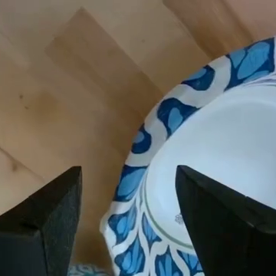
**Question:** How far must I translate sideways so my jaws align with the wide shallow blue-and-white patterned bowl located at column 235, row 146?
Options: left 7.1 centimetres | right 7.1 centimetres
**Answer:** right 7.1 centimetres

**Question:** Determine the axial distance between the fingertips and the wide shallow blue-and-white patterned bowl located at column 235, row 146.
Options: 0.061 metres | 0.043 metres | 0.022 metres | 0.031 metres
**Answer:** 0.061 metres

